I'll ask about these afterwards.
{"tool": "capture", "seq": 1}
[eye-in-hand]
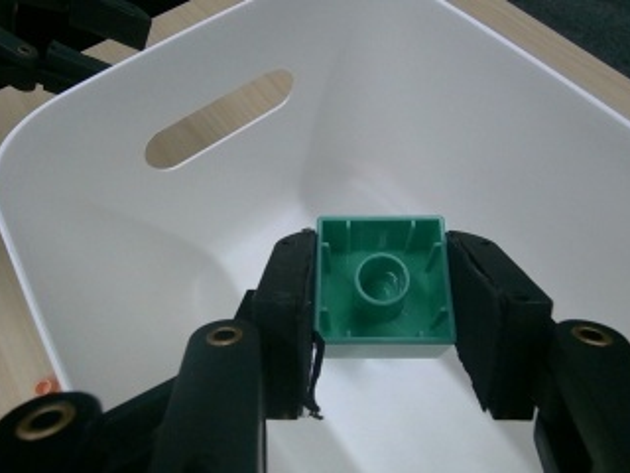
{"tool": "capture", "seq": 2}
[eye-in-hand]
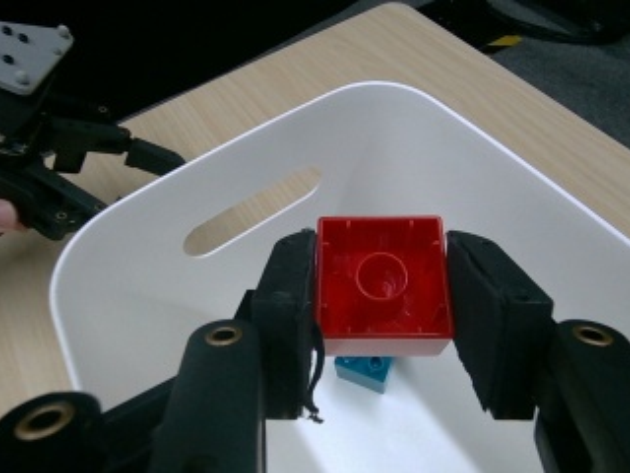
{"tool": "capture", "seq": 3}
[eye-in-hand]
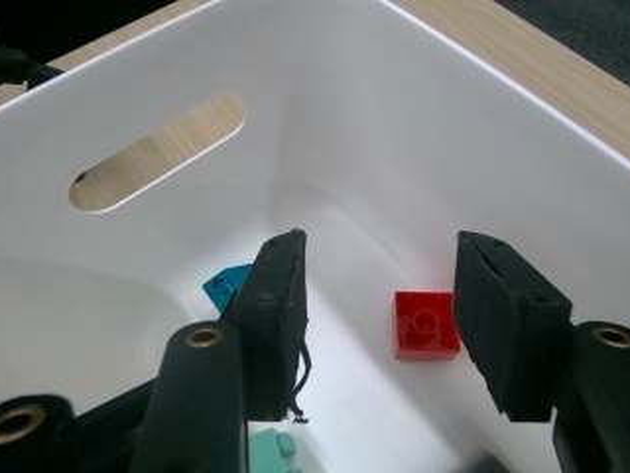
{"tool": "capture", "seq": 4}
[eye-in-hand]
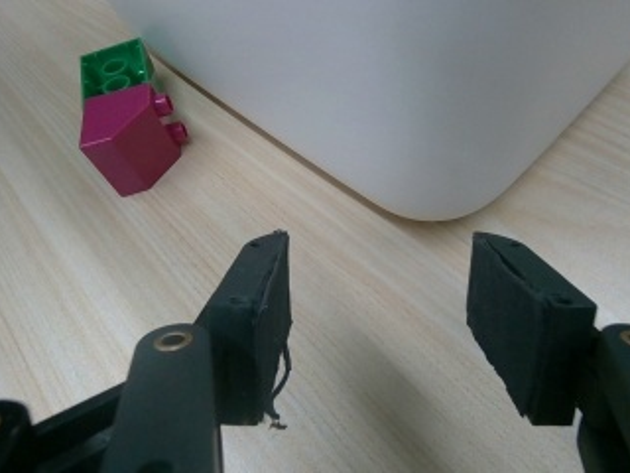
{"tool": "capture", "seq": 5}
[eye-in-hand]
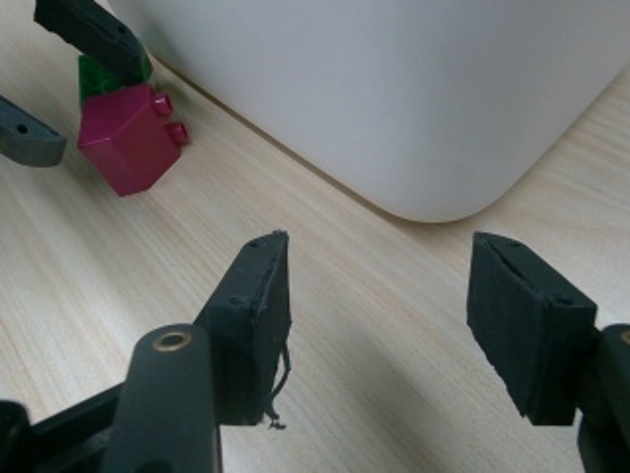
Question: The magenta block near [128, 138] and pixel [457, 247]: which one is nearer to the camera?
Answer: pixel [457, 247]

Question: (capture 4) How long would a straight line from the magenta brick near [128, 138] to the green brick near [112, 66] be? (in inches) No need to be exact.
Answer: 3

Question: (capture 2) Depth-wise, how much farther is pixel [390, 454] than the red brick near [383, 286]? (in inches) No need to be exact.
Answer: 6

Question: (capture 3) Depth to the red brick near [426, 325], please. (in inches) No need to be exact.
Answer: 9

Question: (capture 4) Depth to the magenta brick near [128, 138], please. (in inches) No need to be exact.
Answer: 7

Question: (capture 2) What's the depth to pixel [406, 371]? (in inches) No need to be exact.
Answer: 11

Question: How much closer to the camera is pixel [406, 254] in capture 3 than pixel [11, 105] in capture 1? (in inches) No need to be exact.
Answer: 5

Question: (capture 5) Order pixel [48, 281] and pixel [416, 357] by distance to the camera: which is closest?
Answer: pixel [416, 357]

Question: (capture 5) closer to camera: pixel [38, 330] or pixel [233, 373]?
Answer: pixel [233, 373]

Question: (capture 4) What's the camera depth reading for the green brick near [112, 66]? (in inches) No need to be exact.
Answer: 9

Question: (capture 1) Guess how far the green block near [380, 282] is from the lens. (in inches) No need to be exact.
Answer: 4

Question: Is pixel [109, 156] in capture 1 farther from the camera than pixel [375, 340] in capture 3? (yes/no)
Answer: no

